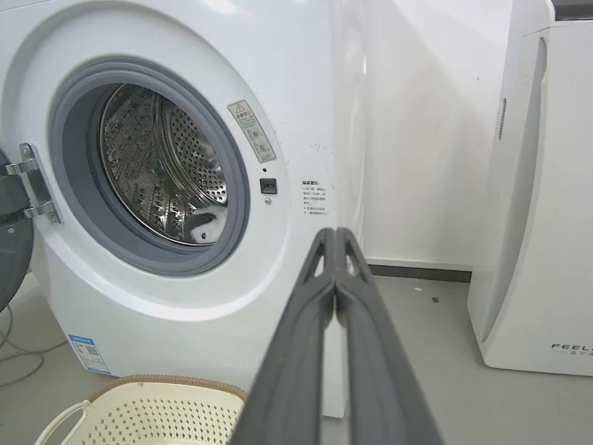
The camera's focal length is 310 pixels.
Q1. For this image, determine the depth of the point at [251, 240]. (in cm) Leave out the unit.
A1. 47.7

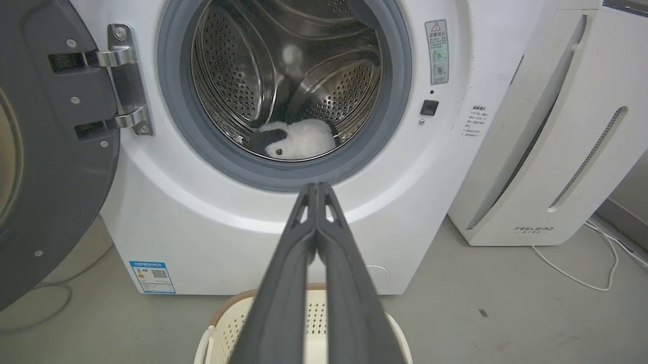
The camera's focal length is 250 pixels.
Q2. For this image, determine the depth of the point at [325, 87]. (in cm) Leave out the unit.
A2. 73.7

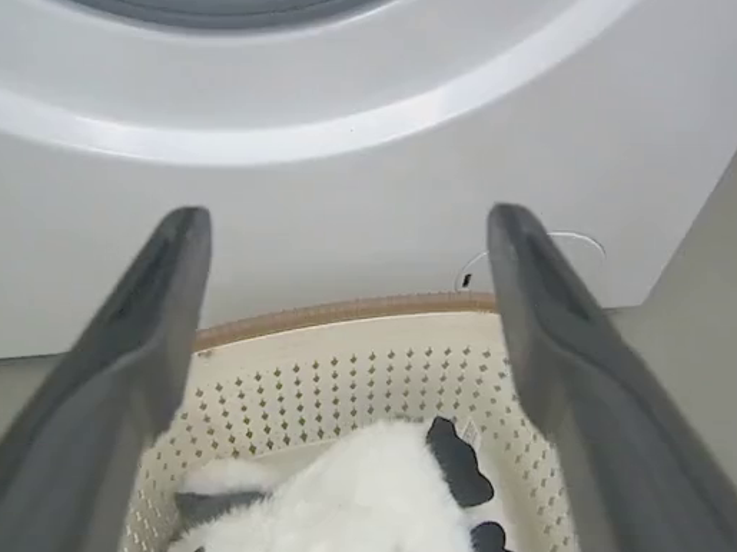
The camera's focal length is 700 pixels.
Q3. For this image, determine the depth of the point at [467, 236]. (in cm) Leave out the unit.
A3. 48.9

